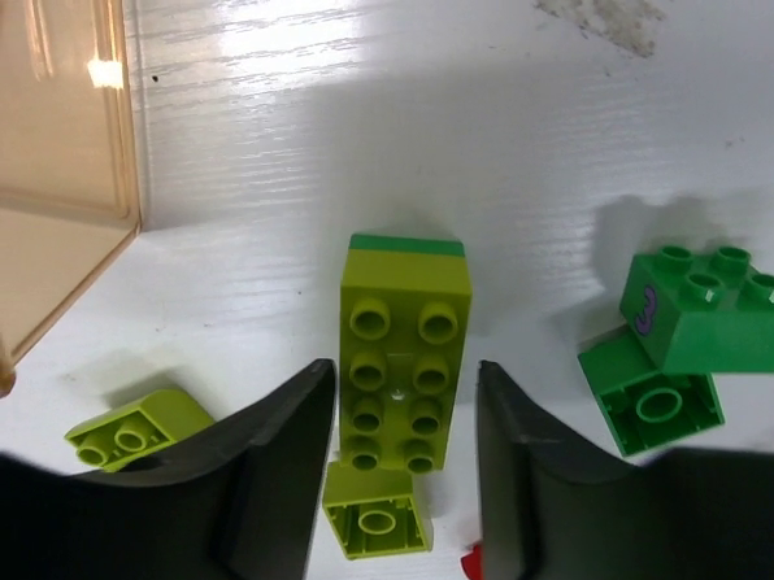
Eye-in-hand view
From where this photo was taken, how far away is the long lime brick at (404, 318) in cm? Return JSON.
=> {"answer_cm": 12.5}
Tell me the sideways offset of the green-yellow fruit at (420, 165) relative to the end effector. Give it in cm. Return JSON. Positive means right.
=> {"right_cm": null}
